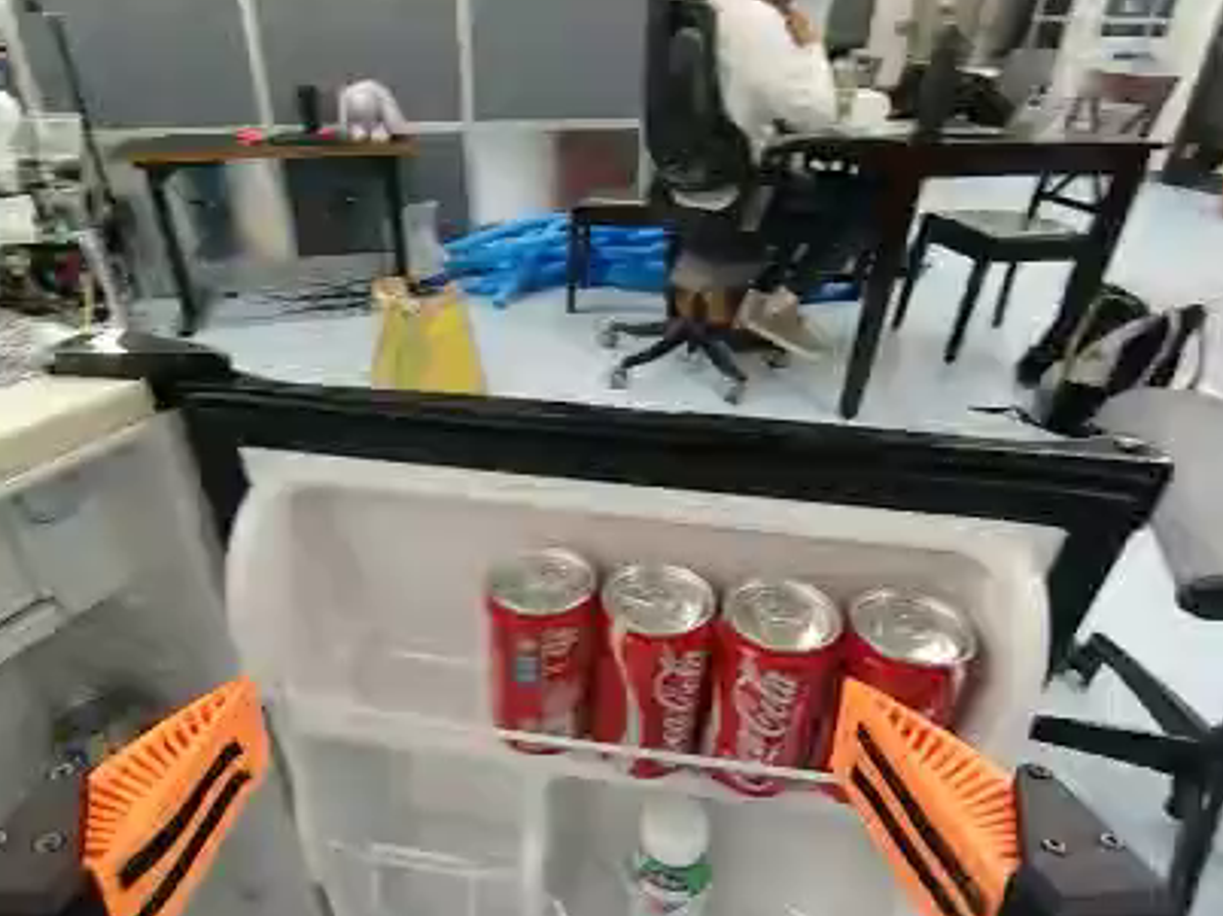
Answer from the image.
To drag a selection box from the center of the small white bottle at (670,877) to the center of the red can at (540,594) in top-origin pixel coordinates, would the y displacement be negative or positive?
negative
Taking error as where the robot ended minus where it should be, in image x increasing rightward: if it should be at the dark can at (914,646) but ended at the red can at (540,594), is the error negative or positive?
negative
If the photo were rotated 90 degrees clockwise, would the red can at (540,594) appear below or above the dark can at (914,646)?
above
